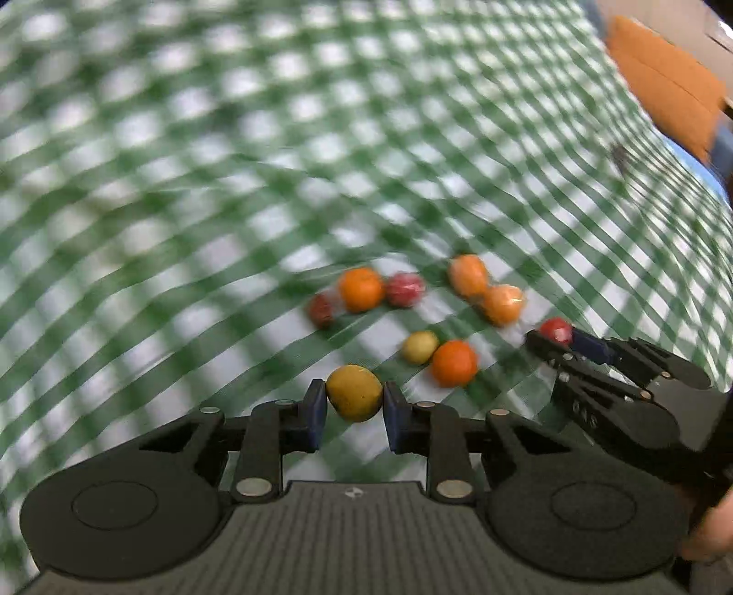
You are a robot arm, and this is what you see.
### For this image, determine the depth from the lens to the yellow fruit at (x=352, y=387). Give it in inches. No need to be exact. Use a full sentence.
Looking through the camera, the yellow fruit at (x=352, y=387) is about 5 inches away.

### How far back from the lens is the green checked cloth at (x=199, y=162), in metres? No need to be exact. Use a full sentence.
Seen from the camera, the green checked cloth at (x=199, y=162) lies at a depth of 0.31 metres.

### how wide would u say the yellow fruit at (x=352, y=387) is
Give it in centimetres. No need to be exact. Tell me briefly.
For the yellow fruit at (x=352, y=387), the width is 2 centimetres.

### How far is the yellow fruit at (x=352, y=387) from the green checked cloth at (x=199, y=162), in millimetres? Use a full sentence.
The green checked cloth at (x=199, y=162) lies at a distance from the yellow fruit at (x=352, y=387) of about 298 millimetres.

